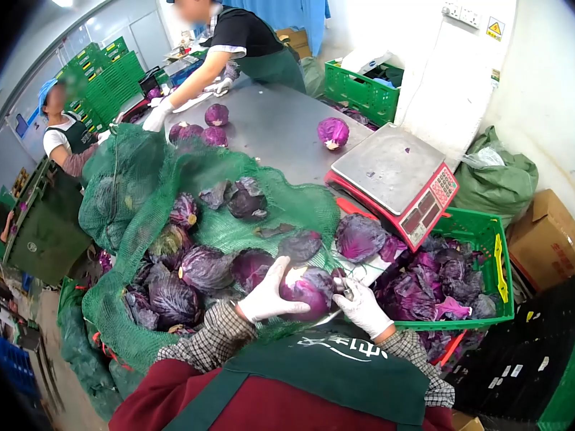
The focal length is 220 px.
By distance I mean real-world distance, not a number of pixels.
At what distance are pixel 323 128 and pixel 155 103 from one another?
1.334 m

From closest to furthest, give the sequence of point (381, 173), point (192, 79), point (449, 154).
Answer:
point (381, 173), point (192, 79), point (449, 154)

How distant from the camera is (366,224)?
0.539 metres

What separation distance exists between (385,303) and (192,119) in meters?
1.296

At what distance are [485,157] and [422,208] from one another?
2.579 ft

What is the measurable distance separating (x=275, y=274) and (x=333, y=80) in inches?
56.78

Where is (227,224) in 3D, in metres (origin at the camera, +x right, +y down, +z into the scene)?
(-0.176, 0.027, 0.634)

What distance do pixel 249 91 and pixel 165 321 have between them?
1.145 meters

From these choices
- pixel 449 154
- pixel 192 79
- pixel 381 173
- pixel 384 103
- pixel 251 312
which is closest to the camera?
pixel 251 312

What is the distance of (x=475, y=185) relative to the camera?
87.8cm

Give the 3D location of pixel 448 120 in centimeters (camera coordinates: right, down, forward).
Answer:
(84.9, -51.7, 85.9)

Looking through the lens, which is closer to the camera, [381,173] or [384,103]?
[381,173]

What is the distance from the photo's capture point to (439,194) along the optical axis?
513mm

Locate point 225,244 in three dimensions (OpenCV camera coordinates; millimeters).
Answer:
(-174, 81, 600)

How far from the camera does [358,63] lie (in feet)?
3.874

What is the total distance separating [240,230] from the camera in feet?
2.027

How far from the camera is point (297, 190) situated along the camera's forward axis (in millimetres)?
558

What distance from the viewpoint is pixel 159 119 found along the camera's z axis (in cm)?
67.0

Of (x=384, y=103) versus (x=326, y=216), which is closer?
(x=326, y=216)

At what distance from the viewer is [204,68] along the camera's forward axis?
2.118 ft

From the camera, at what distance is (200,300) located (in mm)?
492

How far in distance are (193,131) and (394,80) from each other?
1.368 meters
